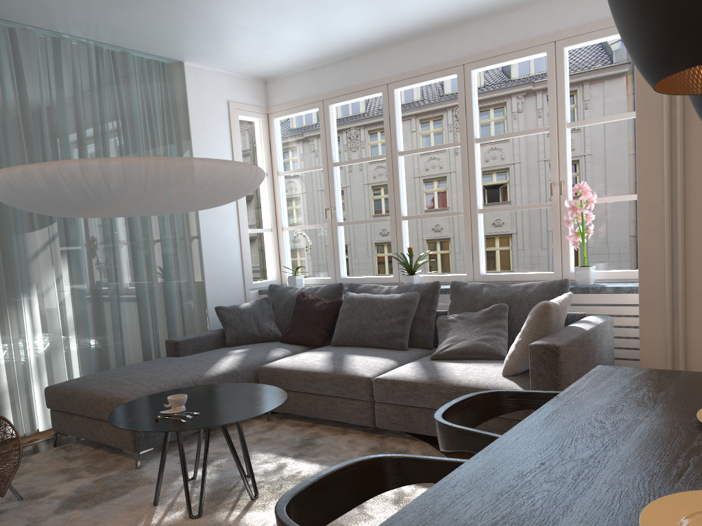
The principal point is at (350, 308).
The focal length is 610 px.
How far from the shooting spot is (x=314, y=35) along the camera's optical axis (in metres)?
4.63

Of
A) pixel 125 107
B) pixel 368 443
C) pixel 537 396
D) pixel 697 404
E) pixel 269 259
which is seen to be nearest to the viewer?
pixel 697 404

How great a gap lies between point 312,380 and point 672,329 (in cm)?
206

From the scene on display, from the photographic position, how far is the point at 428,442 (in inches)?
141

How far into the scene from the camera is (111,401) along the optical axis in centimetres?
349

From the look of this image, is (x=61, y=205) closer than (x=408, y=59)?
Yes

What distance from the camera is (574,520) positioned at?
3.59 feet

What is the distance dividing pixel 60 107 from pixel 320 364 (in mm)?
2554

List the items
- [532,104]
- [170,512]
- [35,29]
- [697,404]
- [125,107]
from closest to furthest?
[697,404], [170,512], [35,29], [125,107], [532,104]

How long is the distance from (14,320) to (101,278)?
0.68 metres

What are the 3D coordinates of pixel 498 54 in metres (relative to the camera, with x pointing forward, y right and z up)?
(4.40, 1.07, 1.85)

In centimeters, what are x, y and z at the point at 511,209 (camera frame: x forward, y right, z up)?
(451, 120, 74)

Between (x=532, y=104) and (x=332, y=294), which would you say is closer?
(x=332, y=294)

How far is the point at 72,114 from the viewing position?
169 inches

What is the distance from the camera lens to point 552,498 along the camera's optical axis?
119 centimetres

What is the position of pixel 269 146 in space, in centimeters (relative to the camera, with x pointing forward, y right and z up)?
(585, -78, 156)

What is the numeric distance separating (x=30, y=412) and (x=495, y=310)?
10.4 ft

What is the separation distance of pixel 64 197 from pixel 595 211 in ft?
188

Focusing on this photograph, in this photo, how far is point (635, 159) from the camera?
5214 cm

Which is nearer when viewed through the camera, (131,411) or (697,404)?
(697,404)

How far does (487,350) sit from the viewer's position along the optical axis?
3635 mm

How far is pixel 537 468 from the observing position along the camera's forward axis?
1.34 metres

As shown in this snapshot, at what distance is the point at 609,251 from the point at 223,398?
5654 cm
